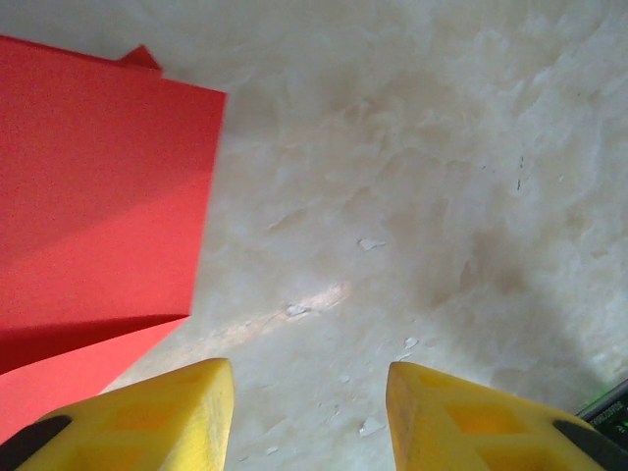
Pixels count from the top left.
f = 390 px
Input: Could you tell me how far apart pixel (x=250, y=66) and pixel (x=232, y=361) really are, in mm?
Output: Around 138mm.
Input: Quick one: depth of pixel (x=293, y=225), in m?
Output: Around 0.189m.
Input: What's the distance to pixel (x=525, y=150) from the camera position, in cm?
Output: Around 24.1cm.
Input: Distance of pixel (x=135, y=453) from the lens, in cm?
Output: Around 5.8cm.
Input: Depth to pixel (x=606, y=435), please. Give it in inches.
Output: Around 12.9in.
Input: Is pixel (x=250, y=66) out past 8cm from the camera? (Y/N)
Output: Y.
